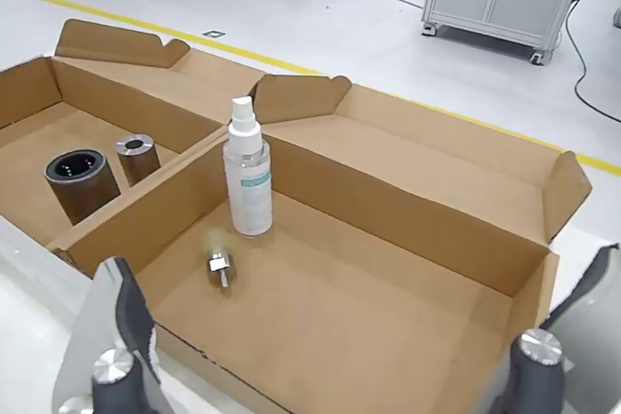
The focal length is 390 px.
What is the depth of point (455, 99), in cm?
208.3
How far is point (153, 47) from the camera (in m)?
0.64
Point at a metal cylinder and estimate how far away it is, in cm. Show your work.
Location: (82, 181)
Edge pixels: (56, 195), (109, 166)
Size in the image = √((109 - 56)² + (195 - 166)²) = 60 px
Actual size ≈ 5.0 cm
Depth = focal length × actual size / size in the image = 390 × 5.0 / 60 = 32.5 cm
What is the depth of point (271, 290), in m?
0.35
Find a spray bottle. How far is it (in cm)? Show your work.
Location: (247, 154)
Edge pixels: (225, 169), (270, 164)
Size in the image = √((270 - 225)² + (169 - 164)²) = 45 px
Actual size ≈ 3.8 cm
Depth = focal length × actual size / size in the image = 390 × 3.8 / 45 = 32.9 cm
